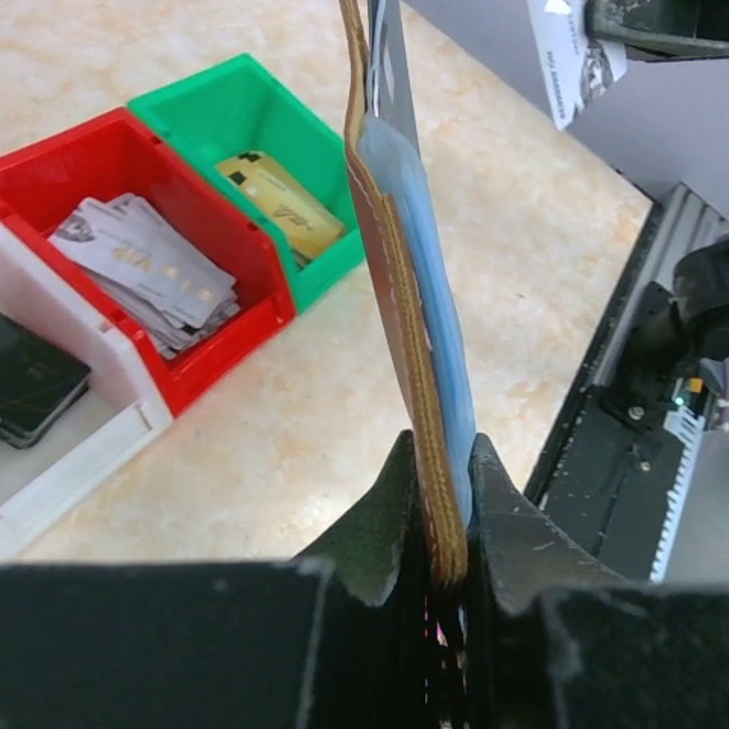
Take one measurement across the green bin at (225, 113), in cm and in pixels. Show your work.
Real span ≈ 18.3 cm
Edges: (195, 75), (355, 266)
Span in pixels = sqrt((355 - 195)^2 + (266 - 75)^2) = 249 px
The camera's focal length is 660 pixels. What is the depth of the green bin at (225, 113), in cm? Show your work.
Depth = focal length * real span / span in pixels = 660 * 18.3 / 249 = 48.5 cm
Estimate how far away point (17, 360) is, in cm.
39.0
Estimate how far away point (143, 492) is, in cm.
41.6
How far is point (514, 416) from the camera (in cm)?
57.4
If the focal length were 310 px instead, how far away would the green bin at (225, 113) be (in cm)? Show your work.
Depth = focal length * real span / span in pixels = 310 * 18.3 / 249 = 22.8 cm
